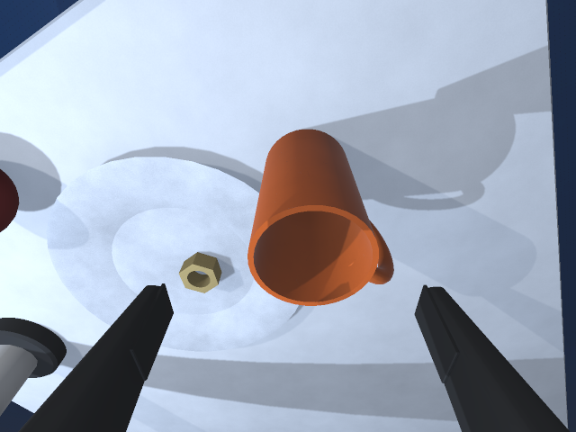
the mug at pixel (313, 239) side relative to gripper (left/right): right
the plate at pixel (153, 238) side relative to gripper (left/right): left
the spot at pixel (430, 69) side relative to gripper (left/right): right
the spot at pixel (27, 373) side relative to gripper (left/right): left
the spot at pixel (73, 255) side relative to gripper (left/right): left
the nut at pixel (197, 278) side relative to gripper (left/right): left
